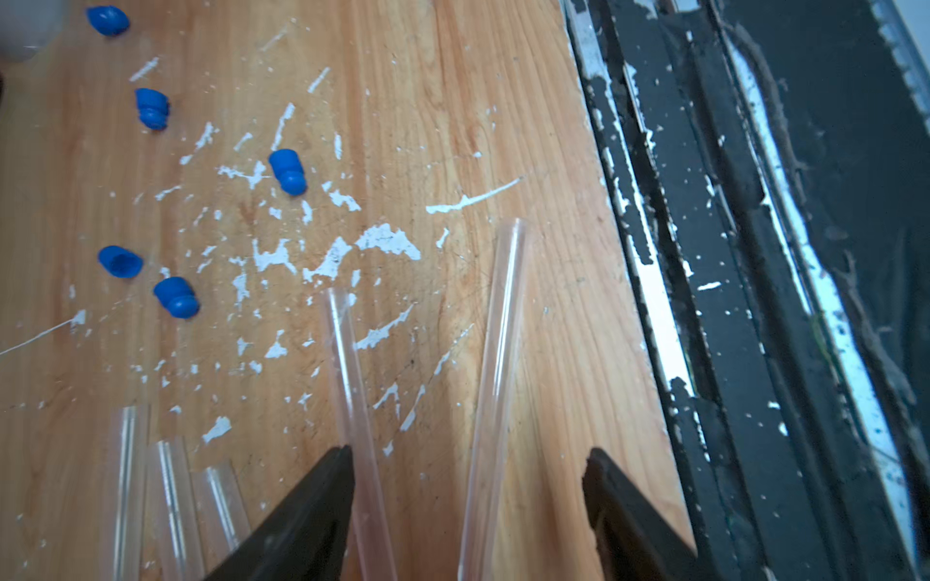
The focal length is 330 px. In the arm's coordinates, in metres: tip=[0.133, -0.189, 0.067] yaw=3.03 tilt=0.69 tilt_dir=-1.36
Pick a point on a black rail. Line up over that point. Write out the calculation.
Black rail: pixel (754, 300)
Going straight down, the gripper lands at: (501, 422)
Offset right in the picture ≈ 0.105 m
Offset up in the picture ≈ 0.049 m
Picture right, in the arm's axes = (cos(yaw), sin(yaw)) = (cos(3.03), sin(3.03)) = (-0.994, 0.111)
Picture up, in the arm's axes = (-sin(yaw), cos(yaw)) = (-0.111, -0.994)
Move = offset right × picture right + offset up × picture up = 0.105 × (-0.994, 0.111) + 0.049 × (-0.111, -0.994) = (-0.110, -0.037) m
Goal = tip + move = (0.133, -0.189) + (-0.110, -0.037) = (0.023, -0.226) m
Length of the move = √((-0.110)² + (-0.037)²) = 0.116 m
Lined up before the move (within 0.02 m)? 0.116 ≥ 0.02, so no
